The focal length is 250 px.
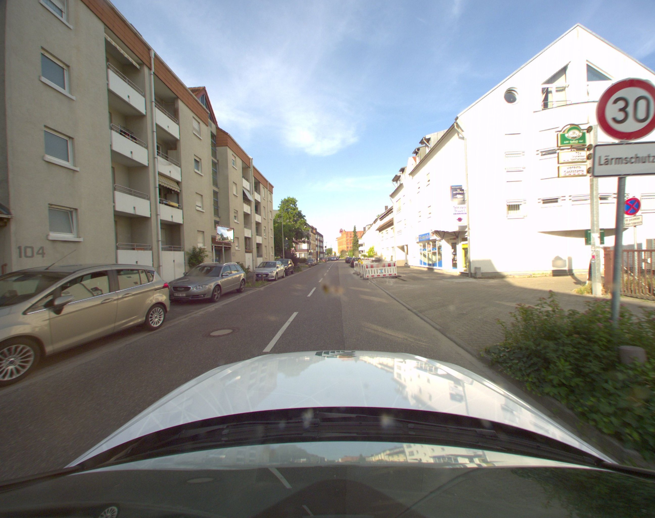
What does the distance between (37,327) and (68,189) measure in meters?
9.02

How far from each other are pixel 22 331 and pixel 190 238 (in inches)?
591

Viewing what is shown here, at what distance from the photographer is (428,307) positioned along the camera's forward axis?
7132 millimetres

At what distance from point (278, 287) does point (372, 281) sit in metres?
5.71

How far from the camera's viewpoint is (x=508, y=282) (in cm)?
1163

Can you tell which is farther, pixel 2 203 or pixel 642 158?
pixel 2 203

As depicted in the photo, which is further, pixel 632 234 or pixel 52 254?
pixel 632 234

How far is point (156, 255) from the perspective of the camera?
13.8 metres

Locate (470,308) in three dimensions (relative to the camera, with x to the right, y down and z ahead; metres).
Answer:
(3.80, 1.38, 6.75)

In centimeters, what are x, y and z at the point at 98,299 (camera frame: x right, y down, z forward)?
(-429, 75, 451)

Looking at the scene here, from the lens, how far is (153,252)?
13.6 m

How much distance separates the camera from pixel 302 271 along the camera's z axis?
98.7ft

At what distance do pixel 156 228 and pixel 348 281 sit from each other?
11.7m

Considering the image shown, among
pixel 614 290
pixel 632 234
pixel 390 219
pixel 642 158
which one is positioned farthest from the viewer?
pixel 390 219

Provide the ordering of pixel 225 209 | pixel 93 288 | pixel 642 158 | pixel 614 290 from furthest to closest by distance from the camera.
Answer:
pixel 225 209 > pixel 614 290 > pixel 93 288 > pixel 642 158

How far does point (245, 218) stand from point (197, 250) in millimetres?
12155

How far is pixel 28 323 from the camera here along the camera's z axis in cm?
349

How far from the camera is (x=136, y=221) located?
13.6 metres

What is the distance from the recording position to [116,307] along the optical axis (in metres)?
4.80

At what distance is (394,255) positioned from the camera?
35150 mm

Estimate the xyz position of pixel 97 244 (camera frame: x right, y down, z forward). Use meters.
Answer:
(-10.00, -0.56, 10.43)

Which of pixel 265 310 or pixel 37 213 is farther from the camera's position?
pixel 37 213

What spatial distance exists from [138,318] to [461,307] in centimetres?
794
